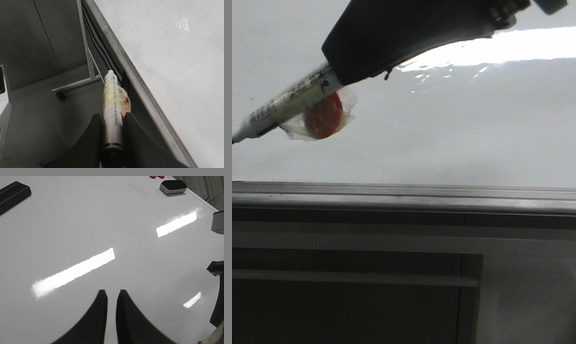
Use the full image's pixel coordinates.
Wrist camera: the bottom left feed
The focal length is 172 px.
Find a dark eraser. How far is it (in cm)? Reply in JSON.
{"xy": [172, 186], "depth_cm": 67.7}
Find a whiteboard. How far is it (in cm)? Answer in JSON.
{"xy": [88, 222], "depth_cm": 49.8}
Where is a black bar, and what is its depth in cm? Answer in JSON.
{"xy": [14, 191], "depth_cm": 47.8}
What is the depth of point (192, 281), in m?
0.425
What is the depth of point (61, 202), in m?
0.530
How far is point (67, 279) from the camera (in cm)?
37.0
